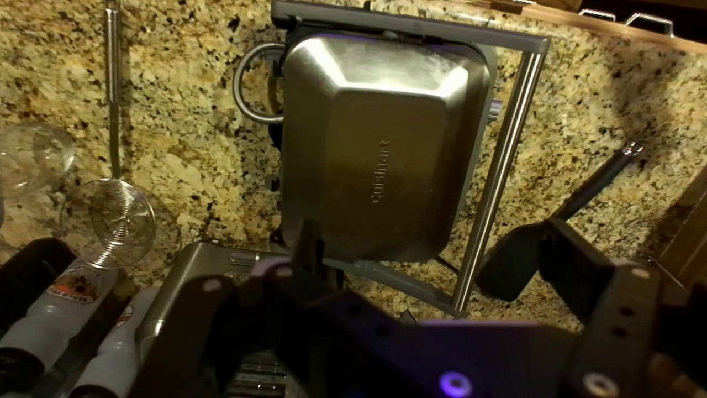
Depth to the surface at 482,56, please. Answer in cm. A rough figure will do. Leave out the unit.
44
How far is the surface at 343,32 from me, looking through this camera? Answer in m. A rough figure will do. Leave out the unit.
0.42
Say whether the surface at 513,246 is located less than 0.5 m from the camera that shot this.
No
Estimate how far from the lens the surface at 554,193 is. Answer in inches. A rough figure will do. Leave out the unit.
26
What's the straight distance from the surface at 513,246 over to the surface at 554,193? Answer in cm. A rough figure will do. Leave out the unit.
11
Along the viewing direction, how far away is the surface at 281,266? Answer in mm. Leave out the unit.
117
